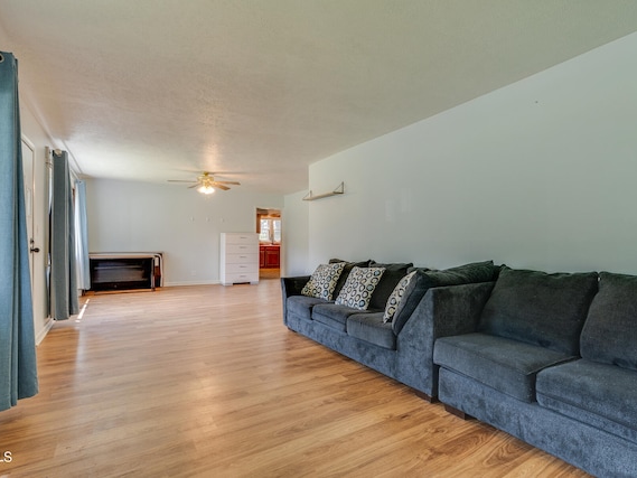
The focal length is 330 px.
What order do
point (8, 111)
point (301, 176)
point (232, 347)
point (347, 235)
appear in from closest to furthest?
1. point (8, 111)
2. point (232, 347)
3. point (347, 235)
4. point (301, 176)

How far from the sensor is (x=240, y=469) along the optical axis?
1.59 meters

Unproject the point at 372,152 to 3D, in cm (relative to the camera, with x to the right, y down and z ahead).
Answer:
(68, -111, 422)

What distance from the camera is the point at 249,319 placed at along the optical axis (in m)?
4.65

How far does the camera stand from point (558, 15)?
1921 millimetres

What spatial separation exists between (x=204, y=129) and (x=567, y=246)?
3706 millimetres

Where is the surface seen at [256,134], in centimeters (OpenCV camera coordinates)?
(-77, -129, 404)

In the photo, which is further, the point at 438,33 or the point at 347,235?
the point at 347,235

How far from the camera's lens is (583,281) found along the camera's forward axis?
6.92 ft

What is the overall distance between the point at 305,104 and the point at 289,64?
0.74 m

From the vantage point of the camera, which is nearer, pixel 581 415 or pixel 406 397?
pixel 581 415

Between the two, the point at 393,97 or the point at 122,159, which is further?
the point at 122,159

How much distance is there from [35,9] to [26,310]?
70.1 inches

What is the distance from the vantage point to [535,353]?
1952 mm

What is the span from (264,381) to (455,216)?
7.52 ft

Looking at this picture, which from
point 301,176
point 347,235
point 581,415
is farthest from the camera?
point 301,176

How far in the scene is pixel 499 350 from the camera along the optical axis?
6.50 ft

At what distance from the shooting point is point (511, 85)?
2770mm

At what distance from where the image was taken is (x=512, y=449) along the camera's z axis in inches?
70.6

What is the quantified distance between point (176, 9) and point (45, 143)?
327 cm

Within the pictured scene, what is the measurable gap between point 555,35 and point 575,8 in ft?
0.81

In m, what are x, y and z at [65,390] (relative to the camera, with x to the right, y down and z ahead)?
(-1.89, 1.13, 2.41)

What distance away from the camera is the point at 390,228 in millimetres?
3932
